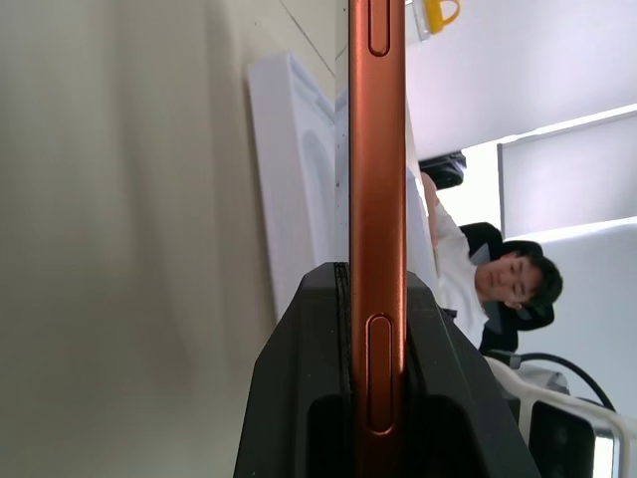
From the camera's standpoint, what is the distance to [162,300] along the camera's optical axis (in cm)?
11.1

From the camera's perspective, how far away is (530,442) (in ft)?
0.634

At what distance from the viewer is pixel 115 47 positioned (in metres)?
0.116

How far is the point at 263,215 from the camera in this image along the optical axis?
175mm

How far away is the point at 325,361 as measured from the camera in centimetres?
6.3

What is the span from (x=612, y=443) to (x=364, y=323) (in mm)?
177

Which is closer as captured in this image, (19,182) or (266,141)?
(19,182)

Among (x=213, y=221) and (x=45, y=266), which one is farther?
(x=213, y=221)

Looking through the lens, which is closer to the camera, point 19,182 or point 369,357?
point 369,357

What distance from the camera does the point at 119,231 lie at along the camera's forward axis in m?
0.103

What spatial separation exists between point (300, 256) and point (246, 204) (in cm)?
3.8

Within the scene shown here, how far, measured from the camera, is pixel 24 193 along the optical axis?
0.083 meters

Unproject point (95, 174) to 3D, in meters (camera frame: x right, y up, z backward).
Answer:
(-0.057, 0.017, -0.100)

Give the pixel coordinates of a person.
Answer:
(504,290)

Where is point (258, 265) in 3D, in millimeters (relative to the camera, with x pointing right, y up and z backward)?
(-25, -10, -164)

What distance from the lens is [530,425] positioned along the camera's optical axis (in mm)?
195

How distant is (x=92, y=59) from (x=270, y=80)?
3.72 inches

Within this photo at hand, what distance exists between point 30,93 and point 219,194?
0.226 feet
